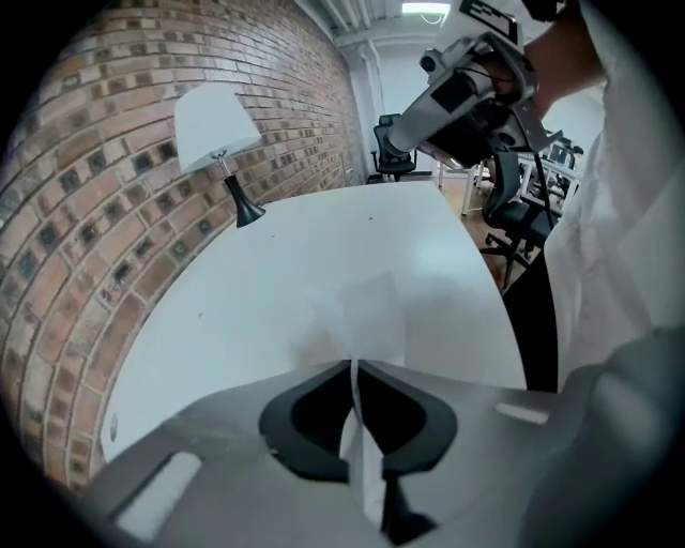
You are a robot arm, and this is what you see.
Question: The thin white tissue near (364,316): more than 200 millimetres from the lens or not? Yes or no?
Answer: No.

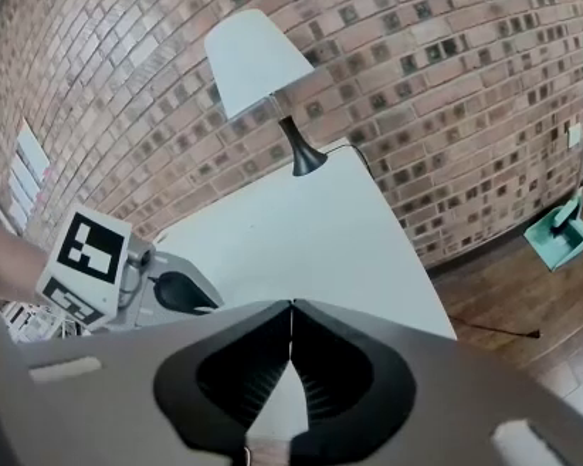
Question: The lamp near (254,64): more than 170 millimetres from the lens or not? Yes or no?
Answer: Yes.

